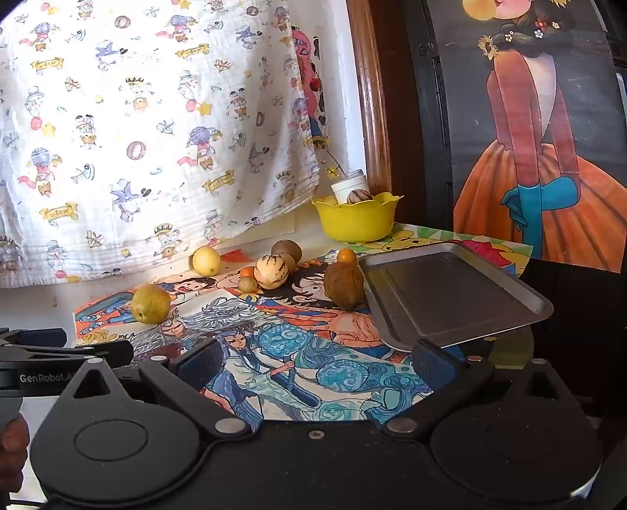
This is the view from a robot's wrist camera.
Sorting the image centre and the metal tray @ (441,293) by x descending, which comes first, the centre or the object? the object
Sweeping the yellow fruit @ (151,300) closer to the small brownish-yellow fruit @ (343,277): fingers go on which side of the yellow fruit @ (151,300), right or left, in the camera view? left
